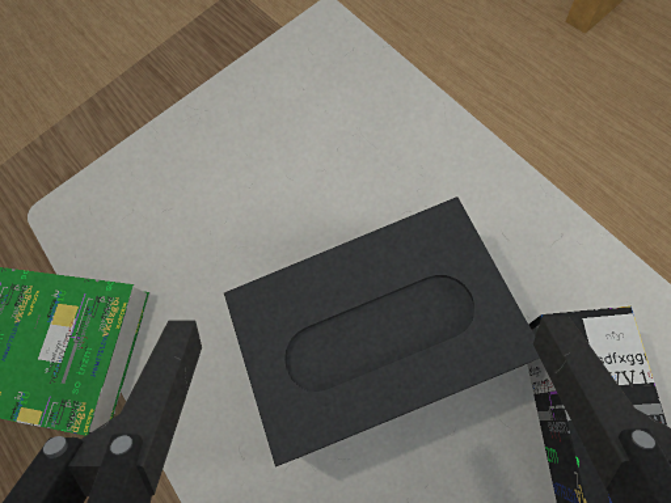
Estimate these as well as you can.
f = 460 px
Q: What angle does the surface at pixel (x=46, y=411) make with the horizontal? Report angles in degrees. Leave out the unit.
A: 0
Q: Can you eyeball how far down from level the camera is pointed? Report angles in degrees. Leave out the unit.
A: 69
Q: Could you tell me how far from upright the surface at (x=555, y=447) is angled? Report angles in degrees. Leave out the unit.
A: 0
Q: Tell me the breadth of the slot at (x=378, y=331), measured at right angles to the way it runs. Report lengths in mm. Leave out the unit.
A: 43
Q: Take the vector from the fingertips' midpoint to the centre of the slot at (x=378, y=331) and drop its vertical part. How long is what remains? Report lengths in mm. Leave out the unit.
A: 28
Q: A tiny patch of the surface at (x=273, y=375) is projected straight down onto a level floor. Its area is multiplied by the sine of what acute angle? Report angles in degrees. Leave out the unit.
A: 90
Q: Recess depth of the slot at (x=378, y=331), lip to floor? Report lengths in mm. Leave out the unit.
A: 5
